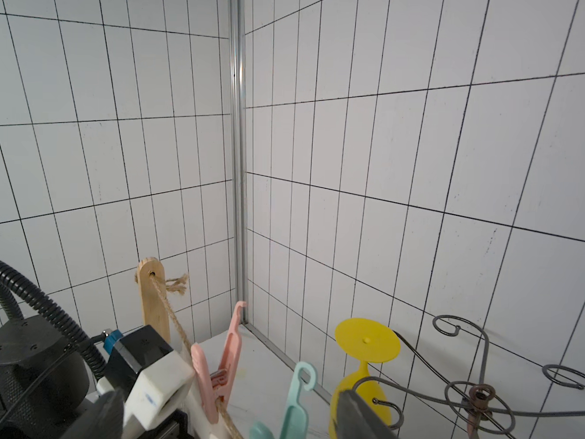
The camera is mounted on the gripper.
Q: How much more distant than pixel (488, 38) is pixel (214, 317)?
A: 48.9 centimetres
Q: Distance, pixel (289, 10) to pixel (488, 38)?
A: 38.1 centimetres
Q: Distance of pixel (544, 150) from the lens?
A: 41.4 centimetres
Q: In this picture, how far from the camera is pixel (382, 105)?
A: 54.1 centimetres
Q: What's the distance from my viewpoint to pixel (289, 10)?
A: 64.8 centimetres
Q: Depth to pixel (183, 32), please.
A: 67.7 centimetres
Q: need distance pixel (397, 290) to pixel (214, 317)
A: 58.3 centimetres
Q: If I'm looking through this camera, how far away is pixel (397, 290)?
A: 57.8 centimetres
